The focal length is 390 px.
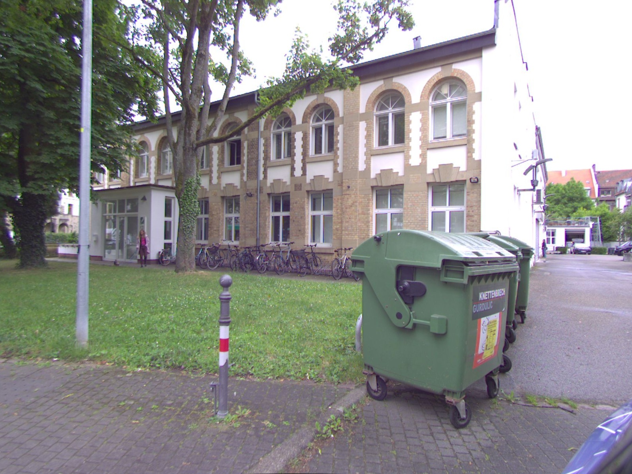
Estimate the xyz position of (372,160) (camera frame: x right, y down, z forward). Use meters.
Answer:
(2.13, -2.77, 14.93)

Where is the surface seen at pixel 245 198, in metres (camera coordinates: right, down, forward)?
(-3.32, -1.74, 18.12)

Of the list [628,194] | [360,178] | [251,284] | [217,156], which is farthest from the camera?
[628,194]

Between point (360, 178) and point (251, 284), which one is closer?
point (251, 284)

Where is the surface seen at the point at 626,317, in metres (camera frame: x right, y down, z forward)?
(5.52, 1.37, 7.31)

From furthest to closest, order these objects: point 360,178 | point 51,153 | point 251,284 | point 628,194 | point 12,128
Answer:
point 628,194
point 360,178
point 51,153
point 12,128
point 251,284

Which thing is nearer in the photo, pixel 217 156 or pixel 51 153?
pixel 51 153

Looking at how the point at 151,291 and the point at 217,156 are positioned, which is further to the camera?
the point at 217,156

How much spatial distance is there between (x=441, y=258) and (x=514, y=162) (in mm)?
11758

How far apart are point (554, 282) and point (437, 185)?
481 cm

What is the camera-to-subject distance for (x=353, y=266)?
3.49 m

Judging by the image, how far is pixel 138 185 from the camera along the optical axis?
60.9 feet

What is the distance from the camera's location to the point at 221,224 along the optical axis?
19071 mm

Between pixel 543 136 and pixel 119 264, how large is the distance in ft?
93.4

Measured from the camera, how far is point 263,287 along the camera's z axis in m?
9.03

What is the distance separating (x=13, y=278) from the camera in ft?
33.5

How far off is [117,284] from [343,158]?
942 centimetres

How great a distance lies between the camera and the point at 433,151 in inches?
542

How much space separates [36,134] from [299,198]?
961 centimetres

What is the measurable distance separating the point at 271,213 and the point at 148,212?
6.21m

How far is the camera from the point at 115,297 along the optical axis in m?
7.47

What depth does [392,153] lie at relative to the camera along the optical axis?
1453cm

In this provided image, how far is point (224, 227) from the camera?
62.8 ft
